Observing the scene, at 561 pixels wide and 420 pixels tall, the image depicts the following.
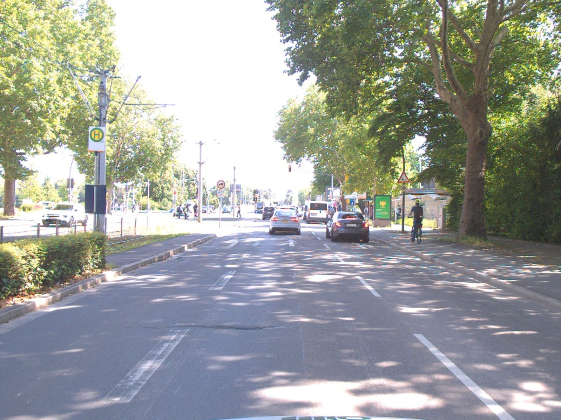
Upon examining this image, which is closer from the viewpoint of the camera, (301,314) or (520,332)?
(520,332)

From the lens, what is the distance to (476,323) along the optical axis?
7.96 m

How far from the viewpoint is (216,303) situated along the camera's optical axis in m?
9.12

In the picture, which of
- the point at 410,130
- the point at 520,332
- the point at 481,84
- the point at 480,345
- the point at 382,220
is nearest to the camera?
the point at 480,345

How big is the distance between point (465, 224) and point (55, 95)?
31238 millimetres

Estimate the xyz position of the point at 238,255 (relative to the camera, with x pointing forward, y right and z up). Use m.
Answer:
(18.70, -1.37, -1.43)

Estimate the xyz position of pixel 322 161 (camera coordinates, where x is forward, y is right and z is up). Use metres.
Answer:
(67.02, 5.02, 5.50)

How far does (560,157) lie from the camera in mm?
22212

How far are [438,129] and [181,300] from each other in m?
26.8

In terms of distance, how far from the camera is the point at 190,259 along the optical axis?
698 inches

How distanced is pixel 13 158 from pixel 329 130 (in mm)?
35016

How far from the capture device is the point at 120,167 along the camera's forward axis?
253ft

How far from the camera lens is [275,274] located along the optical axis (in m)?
13.2

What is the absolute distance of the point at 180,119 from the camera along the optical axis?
77.8 metres

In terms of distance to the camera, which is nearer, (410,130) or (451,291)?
(451,291)

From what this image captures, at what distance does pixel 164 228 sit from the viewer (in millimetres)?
36454

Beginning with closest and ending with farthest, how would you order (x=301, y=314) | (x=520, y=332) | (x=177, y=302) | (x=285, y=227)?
(x=520, y=332) < (x=301, y=314) < (x=177, y=302) < (x=285, y=227)

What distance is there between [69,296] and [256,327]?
4459 mm

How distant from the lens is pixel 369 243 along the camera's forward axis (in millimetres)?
26875

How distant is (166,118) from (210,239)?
51606 mm

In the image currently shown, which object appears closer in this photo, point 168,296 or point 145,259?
point 168,296

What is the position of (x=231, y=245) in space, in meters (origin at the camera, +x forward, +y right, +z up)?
(24.37, -2.09, -1.44)

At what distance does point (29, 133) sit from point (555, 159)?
3411 centimetres
